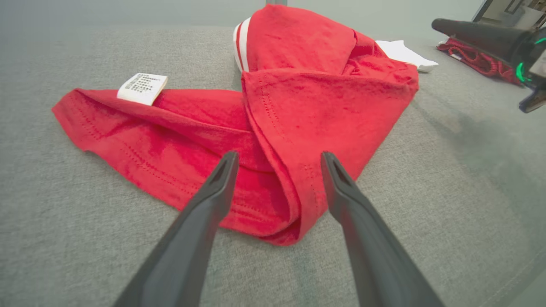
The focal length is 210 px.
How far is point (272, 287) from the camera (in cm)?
11.7
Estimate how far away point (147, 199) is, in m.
0.131
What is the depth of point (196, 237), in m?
0.063
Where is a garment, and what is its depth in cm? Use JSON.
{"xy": [323, 100], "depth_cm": 17.3}
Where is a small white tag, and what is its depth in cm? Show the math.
Position in the image: (141, 88)
Endpoints: (124, 83), (160, 91)
Span in the image = √((160 − 124)² + (91 − 83)²) = 37 px
True span ≈ 2.9 cm
Depth = focal length × true span ÷ span in the image = 210 × 2.9 ÷ 37 = 16.5 cm
